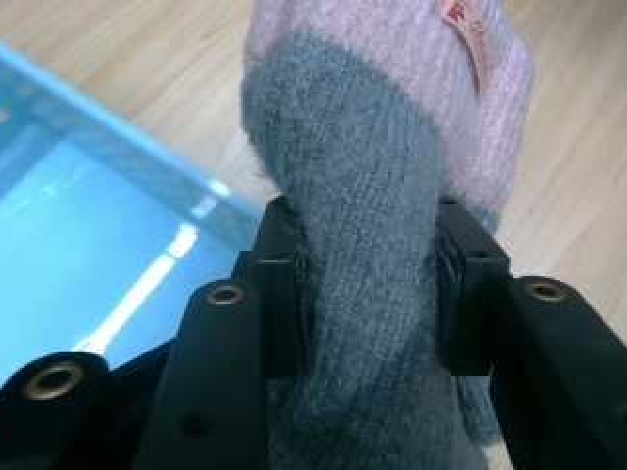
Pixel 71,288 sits 25.2 cm from the camera.
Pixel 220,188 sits 18.3 cm from the camera.
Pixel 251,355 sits 6.0 cm from the camera.
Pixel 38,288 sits 25.1 cm from the camera.
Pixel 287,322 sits 7.9 cm from the camera.
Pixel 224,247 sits 25.9 cm from the camera.
